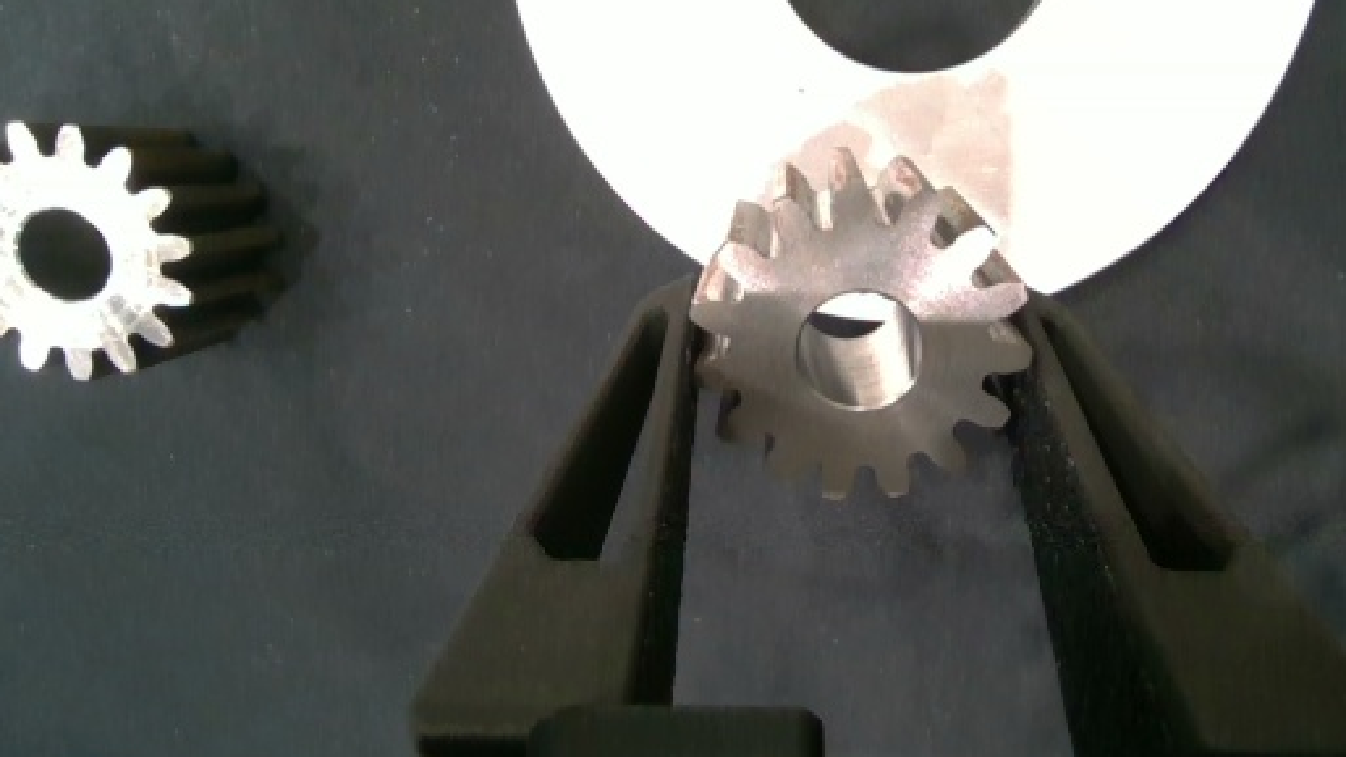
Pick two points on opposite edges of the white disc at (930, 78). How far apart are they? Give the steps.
True span: about 12.9 cm
Opposite edges: (545, 78), (1279, 78)
Span in pixels = 1279 - 545 = 734 px
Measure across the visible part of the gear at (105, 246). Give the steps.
True span: about 3.7 cm
Opposite edges: (100, 350), (111, 128)
Span in pixels = sqrt((111 - 100)^2 + (350 - 128)^2) = 222 px
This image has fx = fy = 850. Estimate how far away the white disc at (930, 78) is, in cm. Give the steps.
Depth = focal length * true span / span in pixels = 850 * 12.9 / 734 = 14.9 cm
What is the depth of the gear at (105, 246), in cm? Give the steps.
Depth = focal length * true span / span in pixels = 850 * 3.7 / 222 = 14.2 cm
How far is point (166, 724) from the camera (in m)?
0.18
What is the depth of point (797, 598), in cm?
17.7
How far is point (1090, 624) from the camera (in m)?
0.08
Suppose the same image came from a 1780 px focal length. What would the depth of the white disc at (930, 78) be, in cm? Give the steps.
Depth = focal length * true span / span in pixels = 1780 * 12.9 / 734 = 31.3 cm
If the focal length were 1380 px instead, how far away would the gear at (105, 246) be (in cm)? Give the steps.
Depth = focal length * true span / span in pixels = 1380 * 3.7 / 222 = 23.0 cm
